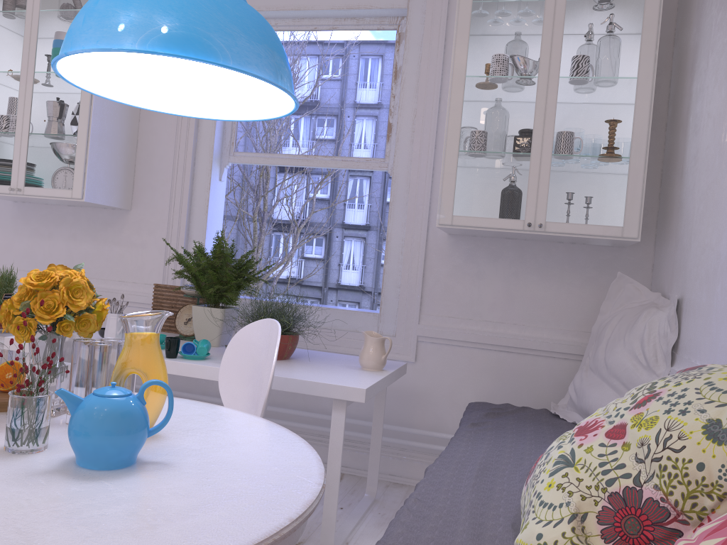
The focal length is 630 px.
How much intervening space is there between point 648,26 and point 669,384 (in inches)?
75.2

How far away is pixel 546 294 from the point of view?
2.97 metres

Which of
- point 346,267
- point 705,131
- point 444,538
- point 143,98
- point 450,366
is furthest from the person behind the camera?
point 346,267

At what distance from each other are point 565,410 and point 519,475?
105cm

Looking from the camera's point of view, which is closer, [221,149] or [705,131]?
[705,131]

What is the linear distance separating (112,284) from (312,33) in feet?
5.90

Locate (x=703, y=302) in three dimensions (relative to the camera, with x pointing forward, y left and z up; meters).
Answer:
(1.98, -1.07, -0.09)

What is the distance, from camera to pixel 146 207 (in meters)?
3.54

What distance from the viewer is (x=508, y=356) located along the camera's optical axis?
9.88 feet

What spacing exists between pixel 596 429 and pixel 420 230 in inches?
79.8

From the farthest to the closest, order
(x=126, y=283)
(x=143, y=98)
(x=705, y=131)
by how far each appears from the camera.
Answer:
(x=126, y=283) → (x=705, y=131) → (x=143, y=98)

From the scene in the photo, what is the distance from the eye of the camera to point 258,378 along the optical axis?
1.99 metres

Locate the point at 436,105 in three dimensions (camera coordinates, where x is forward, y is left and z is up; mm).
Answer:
(3110, -359, 826)

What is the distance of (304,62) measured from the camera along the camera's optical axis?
347cm

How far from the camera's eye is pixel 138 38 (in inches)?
49.3

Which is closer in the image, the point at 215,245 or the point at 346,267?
the point at 215,245

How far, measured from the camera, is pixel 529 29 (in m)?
2.63

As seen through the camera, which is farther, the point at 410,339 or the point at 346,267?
the point at 346,267

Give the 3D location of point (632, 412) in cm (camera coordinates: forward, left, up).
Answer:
(112, -48, -25)

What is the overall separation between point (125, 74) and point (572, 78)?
1766 millimetres

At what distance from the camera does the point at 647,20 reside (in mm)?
2512

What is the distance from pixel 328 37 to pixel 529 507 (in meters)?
2.89

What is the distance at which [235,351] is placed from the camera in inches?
82.2
